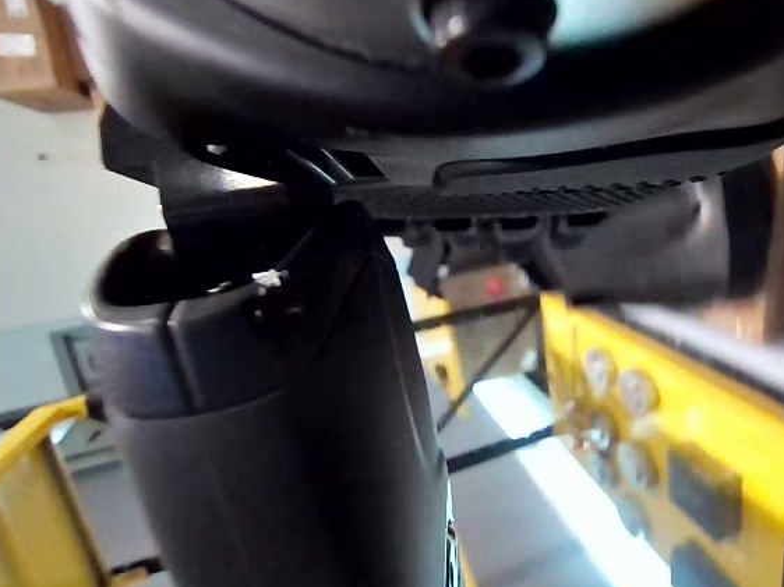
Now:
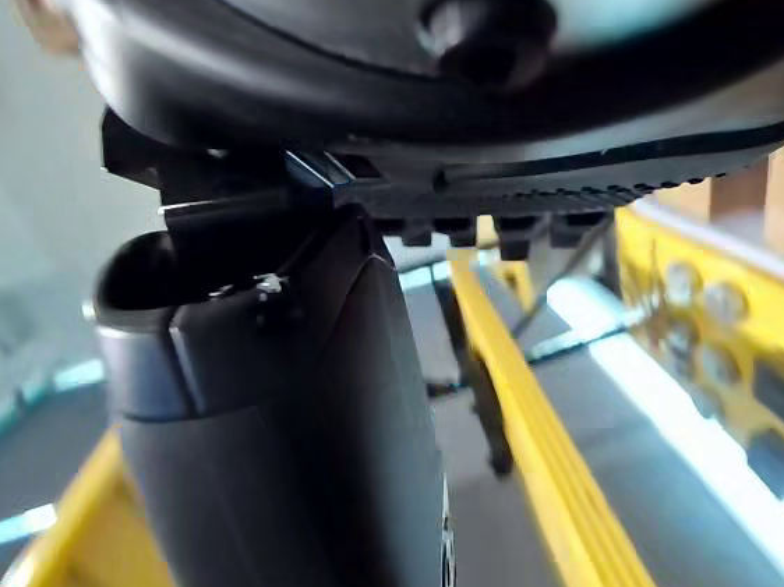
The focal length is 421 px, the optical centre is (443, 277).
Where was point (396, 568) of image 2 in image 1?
on the gripper
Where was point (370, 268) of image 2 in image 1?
on the gripper
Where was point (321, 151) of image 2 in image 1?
on the gripper
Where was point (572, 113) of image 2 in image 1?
on the gripper
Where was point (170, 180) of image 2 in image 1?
on the gripper
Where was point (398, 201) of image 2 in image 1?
on the gripper
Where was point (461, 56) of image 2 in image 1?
on the gripper
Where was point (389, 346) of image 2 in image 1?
on the gripper
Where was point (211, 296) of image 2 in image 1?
on the gripper
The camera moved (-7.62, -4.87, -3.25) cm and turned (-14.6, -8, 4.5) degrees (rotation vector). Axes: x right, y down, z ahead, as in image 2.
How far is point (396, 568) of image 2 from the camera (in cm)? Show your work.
Same point in image 1: it moves with the camera, so can't triangulate
Depth ~ 7.2 cm
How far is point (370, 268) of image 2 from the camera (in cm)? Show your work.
Same point in image 1: it moves with the camera, so can't triangulate
Depth ~ 7.3 cm
